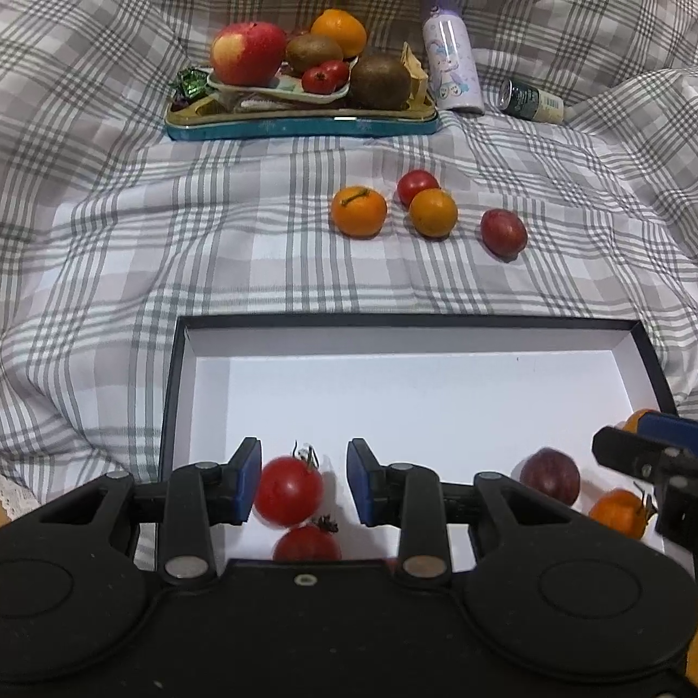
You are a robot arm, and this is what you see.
Is it left or right that the box near (x=459, y=397) needs to move in order to be horizontally centred in the image?
left

Down or up: in the picture, where is the orange near (x=359, y=209) compared with the tomato near (x=290, y=486)?
up

Considering only width, is the orange near (x=359, y=209) narrow enough to pass between fingers opened to 9cm? Yes or no?
yes

How does the box near (x=459, y=397) compare with the bottle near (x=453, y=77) in distance from the camera? Answer closer or farther.
closer

in the photo, does the box near (x=459, y=397) have to go down or up to get to the bottle?
up

